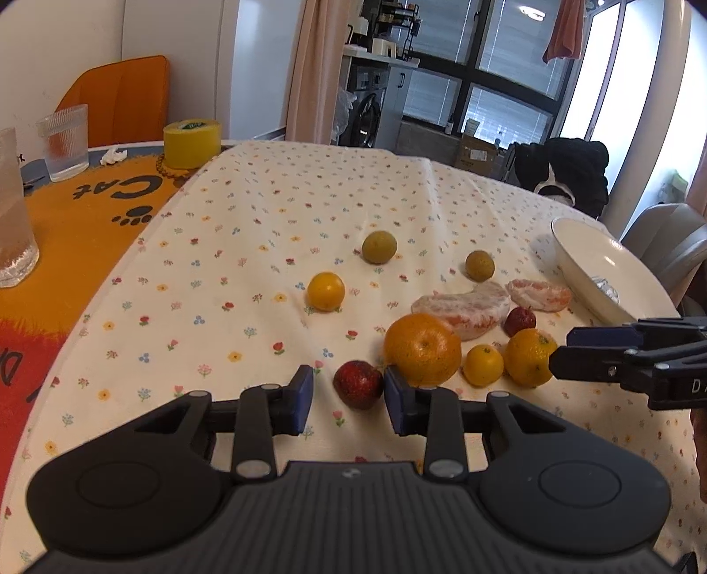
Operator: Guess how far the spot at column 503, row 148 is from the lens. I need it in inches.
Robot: 93.1
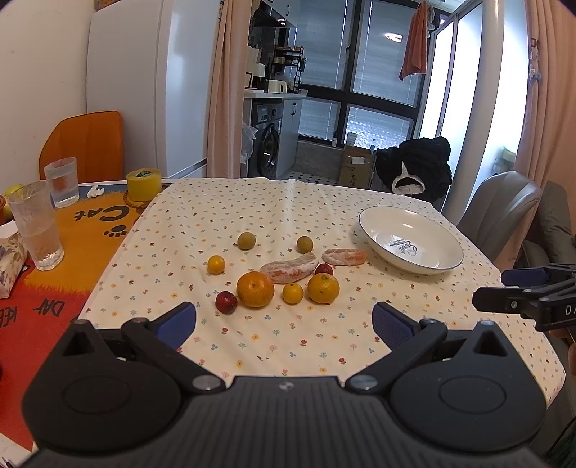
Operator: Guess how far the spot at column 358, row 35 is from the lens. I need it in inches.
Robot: 84.4
